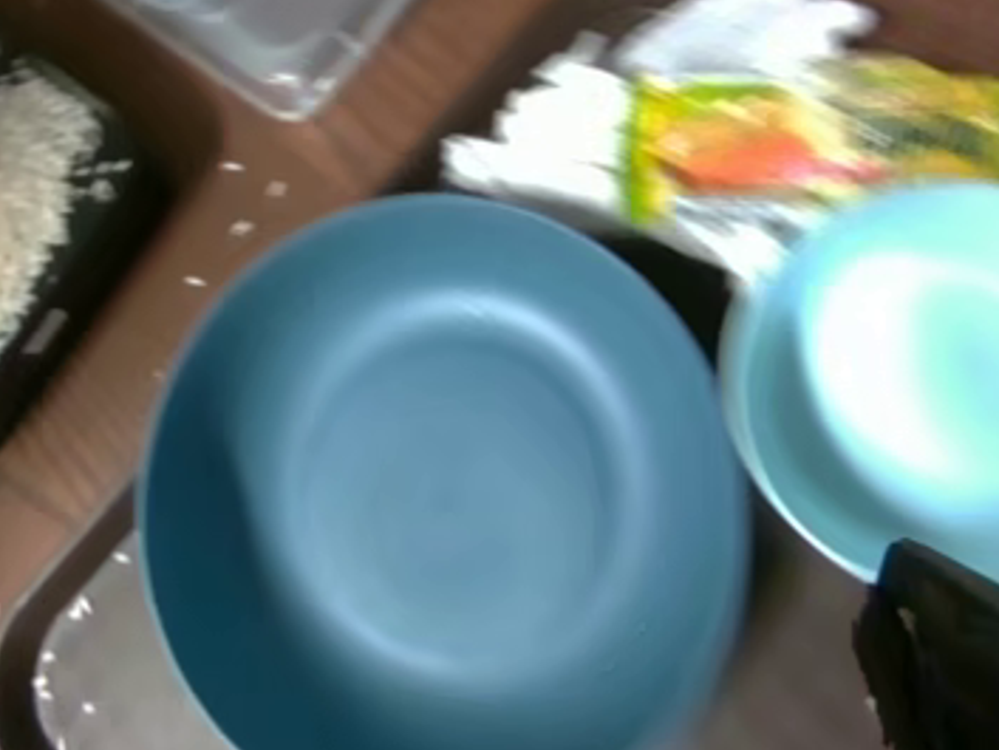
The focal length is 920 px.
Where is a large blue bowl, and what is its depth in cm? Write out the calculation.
Location: (445, 527)
Opposite edges: (142, 500), (742, 500)
Apparent size = 742 - 142 = 600 px
Physical size ≈ 20.1 cm
Depth = focal length * physical size / apparent size = 920 * 20.1 / 600 = 30.8 cm
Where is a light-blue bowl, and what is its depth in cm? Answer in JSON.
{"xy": [980, 394], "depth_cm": 28.2}
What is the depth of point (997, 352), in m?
0.282
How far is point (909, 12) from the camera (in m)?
0.330
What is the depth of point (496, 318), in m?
0.337
